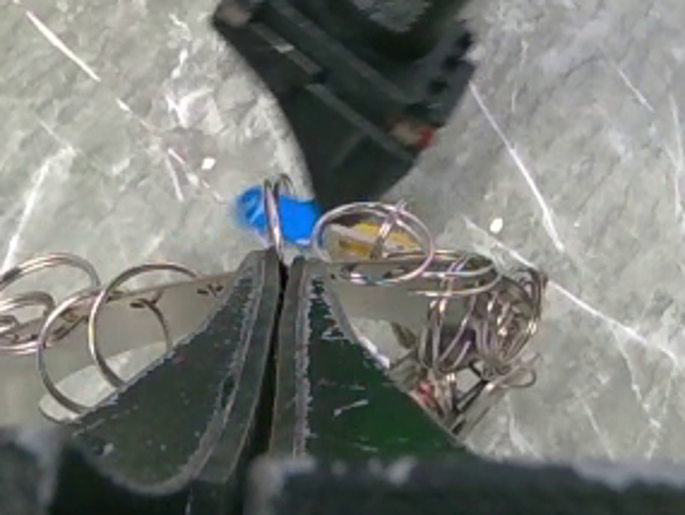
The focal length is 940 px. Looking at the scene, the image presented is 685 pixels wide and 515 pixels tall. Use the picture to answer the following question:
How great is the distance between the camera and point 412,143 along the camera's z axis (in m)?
0.36

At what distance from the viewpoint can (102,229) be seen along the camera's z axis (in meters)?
0.45

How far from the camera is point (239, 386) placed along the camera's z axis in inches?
3.64

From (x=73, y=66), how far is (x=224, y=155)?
0.10m

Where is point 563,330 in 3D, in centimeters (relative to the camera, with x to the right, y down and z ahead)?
(10.0, 3.2, 43.1)

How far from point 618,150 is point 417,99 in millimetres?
159

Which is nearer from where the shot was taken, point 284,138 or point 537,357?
point 537,357

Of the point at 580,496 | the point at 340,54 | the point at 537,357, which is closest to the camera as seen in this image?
the point at 580,496

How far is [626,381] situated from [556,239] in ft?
0.23

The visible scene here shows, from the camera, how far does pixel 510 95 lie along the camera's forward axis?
478mm

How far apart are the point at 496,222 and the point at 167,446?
1.263 feet

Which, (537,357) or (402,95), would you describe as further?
(537,357)

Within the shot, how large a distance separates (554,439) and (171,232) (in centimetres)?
19.6

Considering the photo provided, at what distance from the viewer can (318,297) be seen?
122 millimetres

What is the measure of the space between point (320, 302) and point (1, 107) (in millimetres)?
396

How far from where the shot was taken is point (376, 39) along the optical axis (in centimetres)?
34.9

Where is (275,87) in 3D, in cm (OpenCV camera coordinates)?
(-2.8, -6.9, 37.9)

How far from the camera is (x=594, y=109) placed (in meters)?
0.47

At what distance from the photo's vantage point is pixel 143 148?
46.3 cm

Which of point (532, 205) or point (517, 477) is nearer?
point (517, 477)

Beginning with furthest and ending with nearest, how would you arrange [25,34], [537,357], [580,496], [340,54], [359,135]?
1. [25,34]
2. [537,357]
3. [359,135]
4. [340,54]
5. [580,496]

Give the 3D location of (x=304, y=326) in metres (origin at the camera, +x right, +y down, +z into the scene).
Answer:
(-0.005, 0.008, 0.111)

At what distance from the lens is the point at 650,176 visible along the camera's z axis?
0.46 m
